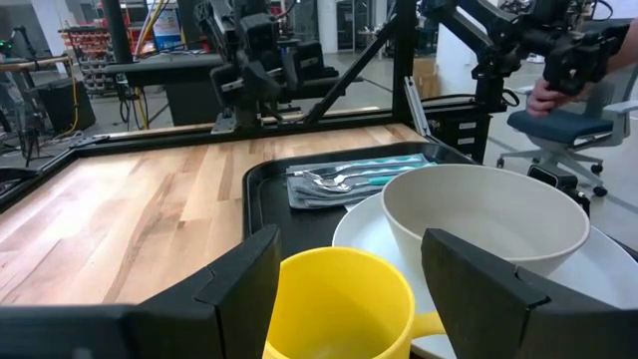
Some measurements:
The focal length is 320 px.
Determine, in the wrist camera frame, whether the TCP must shift up or down to point straight at the round yellow plastic mug at (344, 300). -> In this camera frame, the fingers aim at the round yellow plastic mug at (344, 300) once they move down.
In the direction the gripper is pointing, how far off is the round yellow plastic mug at (344, 300) (centimetres)? -> Only counting the approach direction, the round yellow plastic mug at (344, 300) is forward of the fingertip plane by 9.8cm.
